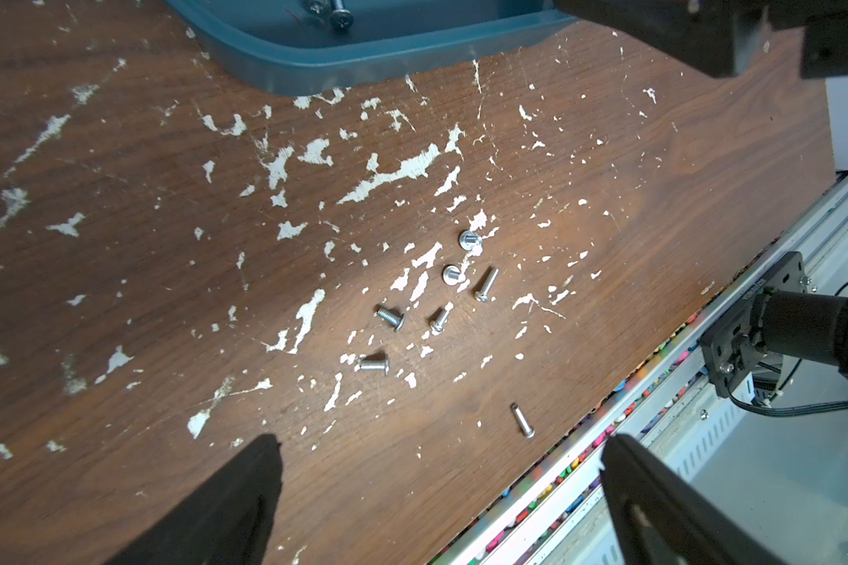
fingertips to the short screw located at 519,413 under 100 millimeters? No.
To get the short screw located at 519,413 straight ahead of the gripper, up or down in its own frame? Down.
